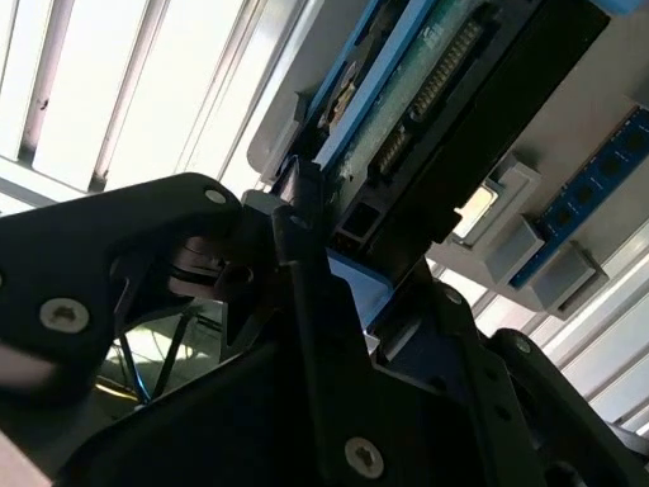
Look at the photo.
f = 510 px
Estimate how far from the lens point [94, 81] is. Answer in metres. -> approx. 0.250 metres
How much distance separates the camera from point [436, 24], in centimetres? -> approx. 11.7 centimetres
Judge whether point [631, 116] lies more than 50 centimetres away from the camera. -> nope
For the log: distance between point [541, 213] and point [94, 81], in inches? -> approx. 9.6 inches
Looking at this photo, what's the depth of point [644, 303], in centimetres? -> approx. 32.1 centimetres
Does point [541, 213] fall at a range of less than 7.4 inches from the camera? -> nope
